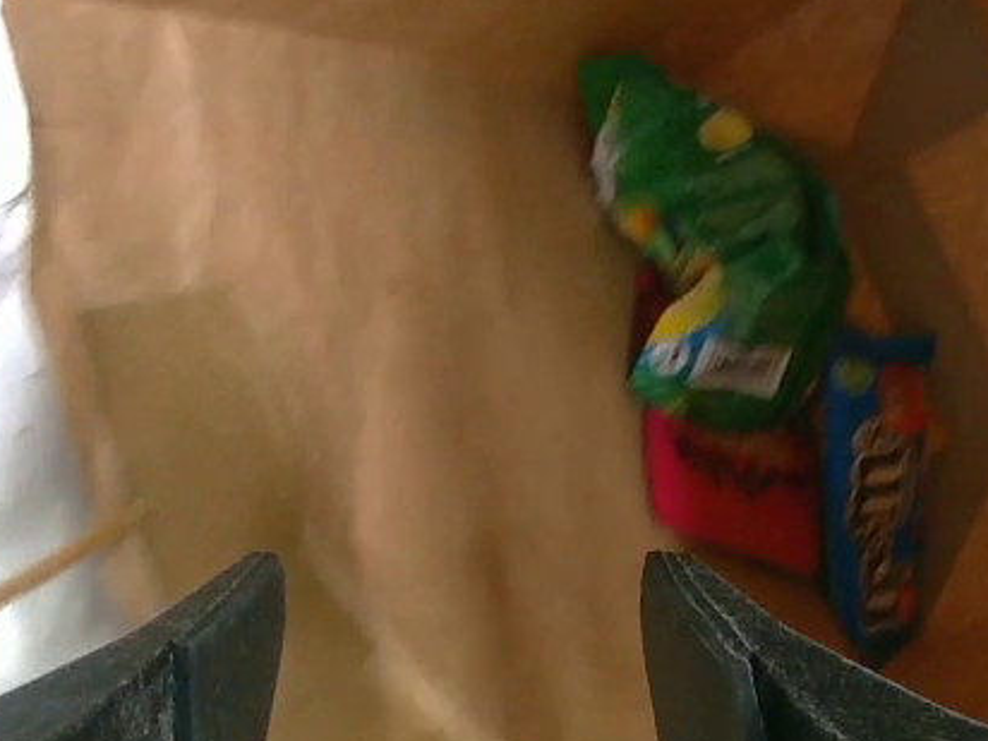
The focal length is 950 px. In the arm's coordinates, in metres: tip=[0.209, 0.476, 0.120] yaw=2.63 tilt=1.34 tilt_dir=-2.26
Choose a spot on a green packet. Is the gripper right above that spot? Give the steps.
Green packet: at (730, 269)
Spot straight below the gripper: (298, 631)
Gap right in the image ≈ 0.141 m
Gap up in the image ≈ 0.137 m
Image right, in the arm's axes = (cos(yaw), sin(yaw)) = (cos(2.63), sin(2.63)) = (-0.872, 0.490)
Image up, in the arm's axes = (-sin(yaw), cos(yaw)) = (-0.490, -0.872)
Move = gap right * image right + gap up * image up = 0.141 * (-0.872, 0.490) + 0.137 * (-0.490, -0.872) = (-0.190, -0.050) m
New position = tip + move = (0.209, 0.476) + (-0.190, -0.050) = (0.019, 0.426) m
Length of the move = sqrt((-0.190)^2 + (-0.050)^2) = 0.196 m
Lined up (within 0.02 m)? 0.196 >= 0.02, so no
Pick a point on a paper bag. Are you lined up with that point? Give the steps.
Paper bag: at (336, 353)
Spot straight below the gripper: (298, 631)
Gap right in the image ≈ 0.006 m
Gap up in the image ≈ 0.067 m
Image right, in the arm's axes = (cos(yaw), sin(yaw)) = (cos(2.63), sin(2.63)) = (-0.872, 0.490)
Image up, in the arm's axes = (-sin(yaw), cos(yaw)) = (-0.490, -0.872)
Move = gap right * image right + gap up * image up = 0.006 * (-0.872, 0.490) + 0.067 * (-0.490, -0.872) = (-0.038, -0.055) m
New position = tip + move = (0.209, 0.476) + (-0.038, -0.055) = (0.171, 0.421) m
Length of the move = sqrt((-0.038)^2 + (-0.055)^2) = 0.067 m
Lined up (within 0.02 m)? 0.067 >= 0.02, so no
